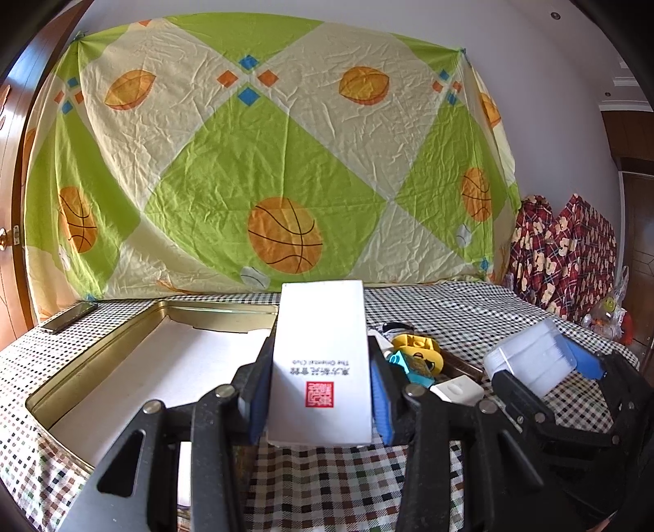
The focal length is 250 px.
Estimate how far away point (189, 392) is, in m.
0.208
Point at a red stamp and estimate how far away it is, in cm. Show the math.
Pixel: (319, 392)
Edge pixels: (305, 394), (333, 394)
Span in pixels = 333 - 305 = 28 px
Real span: about 1.0 cm
Distance = focal length * real span / span in pixels = 250 * 1.0 / 28 = 8.9 cm
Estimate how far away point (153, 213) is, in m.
0.425
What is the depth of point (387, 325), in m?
0.311
